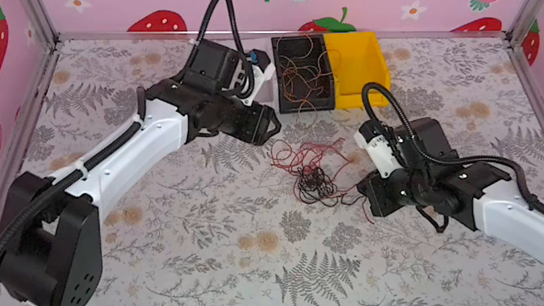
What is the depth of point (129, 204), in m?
0.953
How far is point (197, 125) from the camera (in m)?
0.646
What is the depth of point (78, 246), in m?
0.454
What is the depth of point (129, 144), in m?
0.548
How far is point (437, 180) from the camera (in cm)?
67.2
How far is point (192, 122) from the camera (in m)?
0.632
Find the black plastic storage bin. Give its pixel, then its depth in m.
(316, 68), 1.098 m
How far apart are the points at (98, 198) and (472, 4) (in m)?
1.046
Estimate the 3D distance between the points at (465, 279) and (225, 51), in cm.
58.6
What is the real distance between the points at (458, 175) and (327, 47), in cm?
52.1
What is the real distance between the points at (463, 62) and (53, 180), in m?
1.004
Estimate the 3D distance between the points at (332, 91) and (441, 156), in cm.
39.7
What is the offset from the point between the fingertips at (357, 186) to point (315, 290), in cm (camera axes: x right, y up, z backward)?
-7.7, -17.4, 2.5
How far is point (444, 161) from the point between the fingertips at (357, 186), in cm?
22.6
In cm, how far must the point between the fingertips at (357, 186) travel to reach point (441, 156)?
22.7
